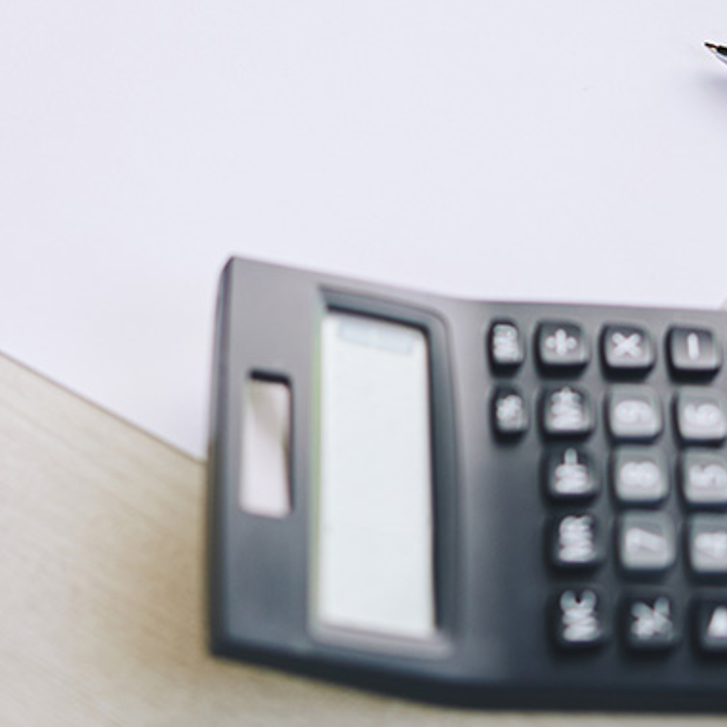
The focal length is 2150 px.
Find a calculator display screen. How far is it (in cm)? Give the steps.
Position in the image: (373, 479)
Endpoints: (373, 319), (376, 632)
Span in pixels = √((376 - 373)² + (632 - 319)²) = 313 px
Physical span ≈ 5.9 cm
Depth = focal length × physical span / span in pixels = 2150 × 5.9 / 313 = 40.5 cm
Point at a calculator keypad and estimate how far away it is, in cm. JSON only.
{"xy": [699, 491], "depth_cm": 40.5}
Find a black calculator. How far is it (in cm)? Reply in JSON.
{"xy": [558, 504], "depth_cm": 40.4}
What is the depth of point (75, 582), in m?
0.410
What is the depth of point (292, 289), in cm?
41.7
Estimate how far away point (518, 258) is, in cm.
45.2
